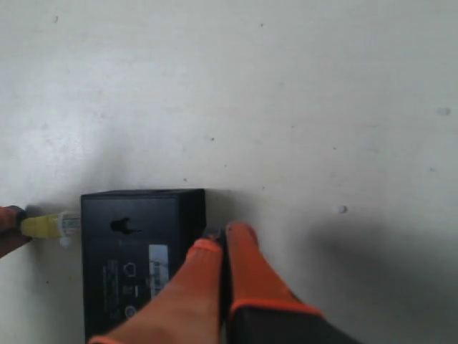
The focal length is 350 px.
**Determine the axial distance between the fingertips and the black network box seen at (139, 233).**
About 19 mm along the axis.

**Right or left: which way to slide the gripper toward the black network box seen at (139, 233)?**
I'm going with left.

